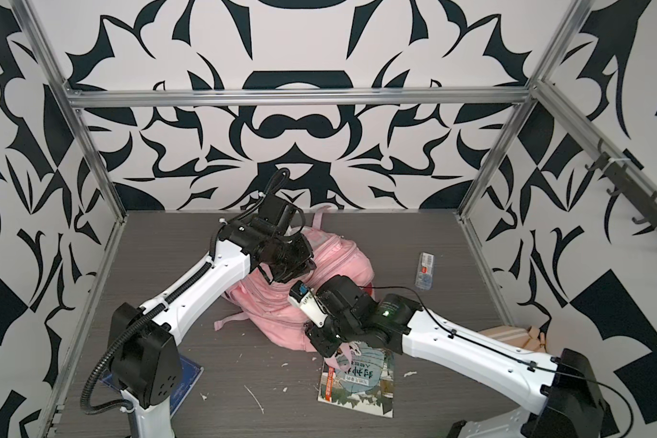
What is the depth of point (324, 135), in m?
1.077
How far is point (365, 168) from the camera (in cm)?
117.0
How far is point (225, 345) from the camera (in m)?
0.950
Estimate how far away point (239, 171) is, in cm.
116.7
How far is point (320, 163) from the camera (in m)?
1.141
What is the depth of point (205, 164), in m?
1.147
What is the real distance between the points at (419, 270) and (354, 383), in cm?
40.5
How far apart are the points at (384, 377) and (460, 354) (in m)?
0.422
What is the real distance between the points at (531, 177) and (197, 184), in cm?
97.6
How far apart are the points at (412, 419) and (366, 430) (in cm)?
11.2
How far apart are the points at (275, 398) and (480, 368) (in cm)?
50.4
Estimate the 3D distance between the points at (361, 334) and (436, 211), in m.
0.854
